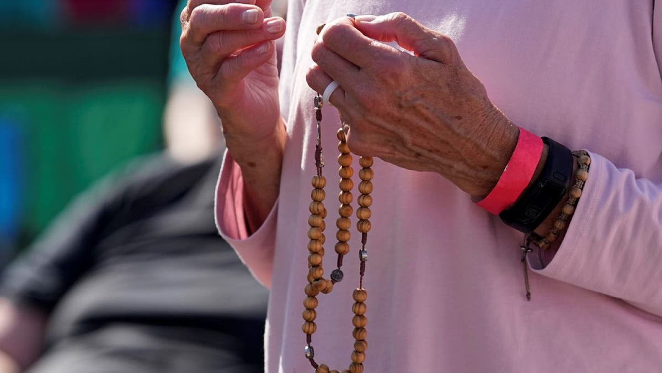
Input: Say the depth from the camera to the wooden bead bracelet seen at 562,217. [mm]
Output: roughly 840 millimeters
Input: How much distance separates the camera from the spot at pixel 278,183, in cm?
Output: roughly 100 centimeters
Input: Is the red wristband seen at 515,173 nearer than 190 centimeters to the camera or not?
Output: yes
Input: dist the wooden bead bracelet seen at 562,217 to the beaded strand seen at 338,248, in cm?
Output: roughly 16 centimeters
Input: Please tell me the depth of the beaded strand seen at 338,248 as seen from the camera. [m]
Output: roughly 0.88 meters
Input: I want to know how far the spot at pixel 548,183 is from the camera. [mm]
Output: roughly 834 millimeters
